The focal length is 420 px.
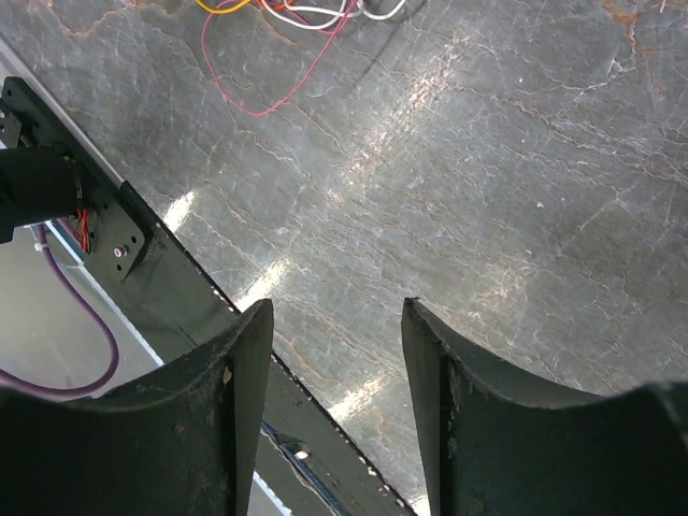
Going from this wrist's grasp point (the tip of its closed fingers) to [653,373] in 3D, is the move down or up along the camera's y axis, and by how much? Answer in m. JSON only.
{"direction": "down", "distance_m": 0.042}

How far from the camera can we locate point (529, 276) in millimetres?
230

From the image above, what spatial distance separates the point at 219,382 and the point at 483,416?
5.1cm

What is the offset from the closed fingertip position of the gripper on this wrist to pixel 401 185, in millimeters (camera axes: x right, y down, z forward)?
(37, -61, 98)

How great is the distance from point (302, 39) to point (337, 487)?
337 mm

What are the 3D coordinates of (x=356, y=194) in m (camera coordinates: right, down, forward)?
(0.009, -0.040, 0.262)

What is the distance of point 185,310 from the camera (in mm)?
365

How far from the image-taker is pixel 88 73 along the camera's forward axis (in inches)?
13.23

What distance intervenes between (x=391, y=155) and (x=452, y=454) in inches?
7.41

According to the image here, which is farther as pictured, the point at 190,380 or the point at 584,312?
the point at 584,312

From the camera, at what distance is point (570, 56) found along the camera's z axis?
0.632 feet

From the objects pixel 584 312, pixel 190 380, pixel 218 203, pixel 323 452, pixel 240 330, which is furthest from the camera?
pixel 323 452

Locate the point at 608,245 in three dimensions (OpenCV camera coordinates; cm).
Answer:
(13.4, -0.7, 20.9)

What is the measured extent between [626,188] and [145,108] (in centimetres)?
32.1

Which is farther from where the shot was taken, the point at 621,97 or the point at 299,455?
the point at 299,455

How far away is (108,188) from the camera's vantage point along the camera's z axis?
13.86 inches

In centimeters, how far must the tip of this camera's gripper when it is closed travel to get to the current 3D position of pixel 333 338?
16.0

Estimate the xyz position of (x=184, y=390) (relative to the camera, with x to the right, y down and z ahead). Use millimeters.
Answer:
(-28, 24, 75)

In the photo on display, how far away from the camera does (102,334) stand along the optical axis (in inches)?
17.14

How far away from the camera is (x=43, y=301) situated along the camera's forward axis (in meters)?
0.469

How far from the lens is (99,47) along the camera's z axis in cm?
32.2

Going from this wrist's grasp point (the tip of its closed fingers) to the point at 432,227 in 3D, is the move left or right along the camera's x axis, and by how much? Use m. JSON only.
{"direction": "right", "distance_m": 0.055}

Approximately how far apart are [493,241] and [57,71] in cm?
37.7

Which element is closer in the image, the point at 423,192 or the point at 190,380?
the point at 190,380

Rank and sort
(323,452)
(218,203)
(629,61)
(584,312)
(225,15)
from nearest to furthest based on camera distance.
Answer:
(629,61) → (584,312) → (225,15) → (218,203) → (323,452)

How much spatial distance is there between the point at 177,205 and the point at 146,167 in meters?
0.042

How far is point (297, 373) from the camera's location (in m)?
0.331
